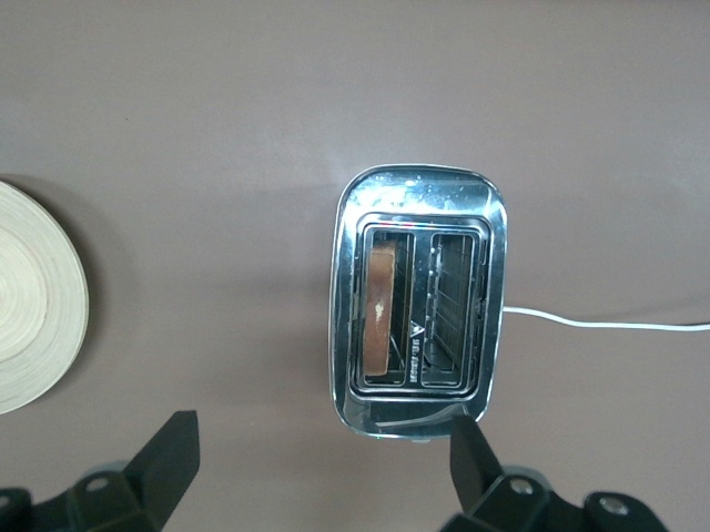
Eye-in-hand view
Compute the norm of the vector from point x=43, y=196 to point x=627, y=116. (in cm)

Around 74.8 centimetres.

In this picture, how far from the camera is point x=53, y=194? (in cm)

Around 52.9 centimetres.

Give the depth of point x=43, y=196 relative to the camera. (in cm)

Around 52.9 centimetres.

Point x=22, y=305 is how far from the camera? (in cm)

Around 51.4 centimetres.

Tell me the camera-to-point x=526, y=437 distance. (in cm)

Around 60.0 centimetres.

